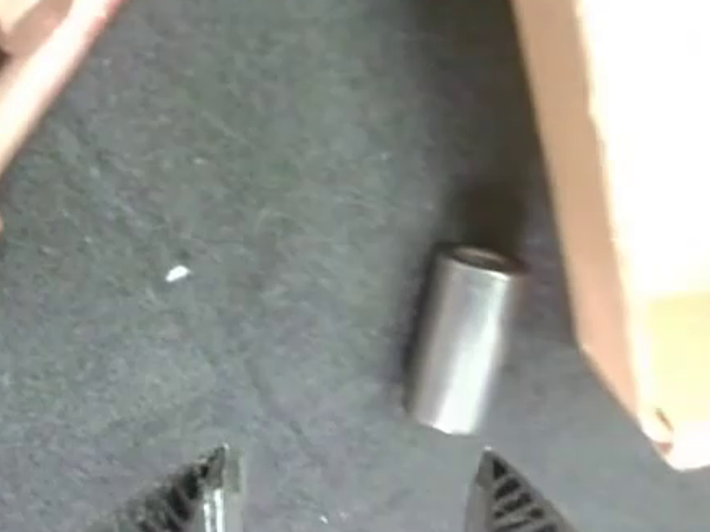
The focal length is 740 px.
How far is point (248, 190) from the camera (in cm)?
15.5
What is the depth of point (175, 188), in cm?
15.5
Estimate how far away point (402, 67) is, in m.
0.147
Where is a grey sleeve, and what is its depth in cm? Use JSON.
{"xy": [464, 341], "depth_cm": 16.1}
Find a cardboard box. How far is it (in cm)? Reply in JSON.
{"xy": [661, 173], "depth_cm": 15.0}
